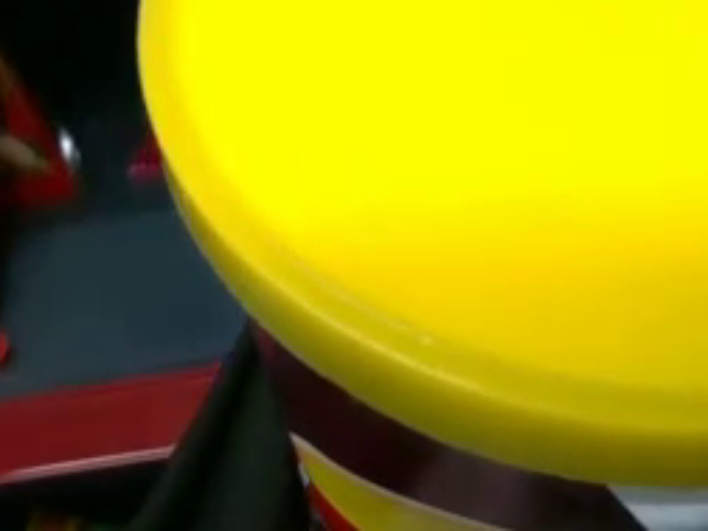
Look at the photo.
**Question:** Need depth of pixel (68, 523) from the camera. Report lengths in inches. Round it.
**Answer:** Approx. 35 in

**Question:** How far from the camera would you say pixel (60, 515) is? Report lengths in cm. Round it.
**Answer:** Approx. 90 cm

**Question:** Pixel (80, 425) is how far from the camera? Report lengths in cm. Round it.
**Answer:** Approx. 43 cm

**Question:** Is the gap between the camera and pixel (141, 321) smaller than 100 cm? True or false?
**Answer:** True

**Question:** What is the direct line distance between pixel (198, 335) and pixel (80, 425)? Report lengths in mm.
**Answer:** Approx. 68 mm

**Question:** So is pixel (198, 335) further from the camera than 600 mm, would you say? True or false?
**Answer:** False

